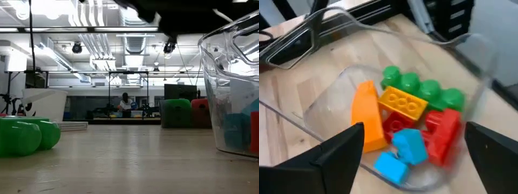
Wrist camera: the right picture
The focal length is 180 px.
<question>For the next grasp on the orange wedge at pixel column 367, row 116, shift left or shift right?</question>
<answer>Left.</answer>
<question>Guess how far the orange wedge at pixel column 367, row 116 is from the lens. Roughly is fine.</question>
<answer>22 cm.</answer>
